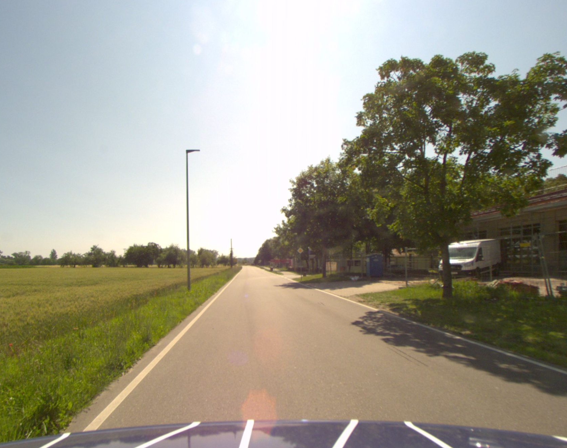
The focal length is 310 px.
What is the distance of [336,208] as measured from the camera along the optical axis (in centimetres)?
2471

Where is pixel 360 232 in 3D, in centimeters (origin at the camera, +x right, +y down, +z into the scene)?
(665, 93, 2820)

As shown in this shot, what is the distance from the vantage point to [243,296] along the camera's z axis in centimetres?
1517

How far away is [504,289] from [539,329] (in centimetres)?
367

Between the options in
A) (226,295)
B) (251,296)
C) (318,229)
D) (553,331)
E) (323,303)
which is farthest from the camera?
(318,229)

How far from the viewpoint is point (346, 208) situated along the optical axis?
27.1m

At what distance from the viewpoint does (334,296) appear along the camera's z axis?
51.0 ft

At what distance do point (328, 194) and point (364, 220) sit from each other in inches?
175

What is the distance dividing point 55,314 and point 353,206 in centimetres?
2694

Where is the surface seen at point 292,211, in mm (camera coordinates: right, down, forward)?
(574, -918, 25627)

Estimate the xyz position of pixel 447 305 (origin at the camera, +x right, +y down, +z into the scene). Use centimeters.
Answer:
(536, 277, 1052)

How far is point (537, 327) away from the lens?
740 centimetres

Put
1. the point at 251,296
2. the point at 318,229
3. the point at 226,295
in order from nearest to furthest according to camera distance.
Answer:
the point at 251,296 < the point at 226,295 < the point at 318,229

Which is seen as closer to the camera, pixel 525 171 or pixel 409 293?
pixel 525 171

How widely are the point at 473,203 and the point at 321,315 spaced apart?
21.8 feet

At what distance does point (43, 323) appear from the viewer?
605 centimetres

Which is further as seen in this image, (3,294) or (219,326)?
(3,294)

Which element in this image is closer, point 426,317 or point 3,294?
point 426,317

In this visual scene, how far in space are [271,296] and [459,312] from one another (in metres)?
8.33

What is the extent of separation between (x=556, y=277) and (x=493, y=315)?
16.7 meters

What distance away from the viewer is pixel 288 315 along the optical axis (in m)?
9.66

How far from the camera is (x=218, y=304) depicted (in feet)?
41.7

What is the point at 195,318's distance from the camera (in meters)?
9.24
